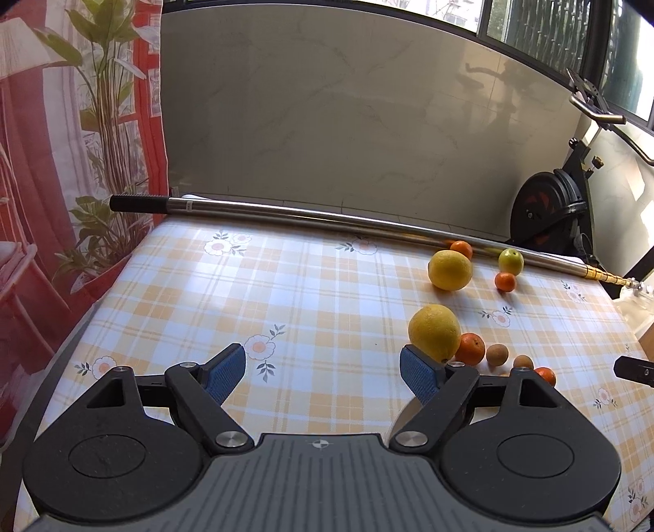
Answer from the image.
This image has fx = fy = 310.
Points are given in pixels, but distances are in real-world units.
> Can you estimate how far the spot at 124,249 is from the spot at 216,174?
Roughly 82.7 cm in a straight line.
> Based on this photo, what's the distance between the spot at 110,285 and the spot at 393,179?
approx 127.7 cm
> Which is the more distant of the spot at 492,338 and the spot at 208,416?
That would be the spot at 492,338.
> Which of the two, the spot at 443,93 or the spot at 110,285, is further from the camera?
Looks like the spot at 443,93.
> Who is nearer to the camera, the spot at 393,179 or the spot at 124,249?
That's the spot at 124,249.
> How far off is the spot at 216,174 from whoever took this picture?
142.2 cm from the camera.
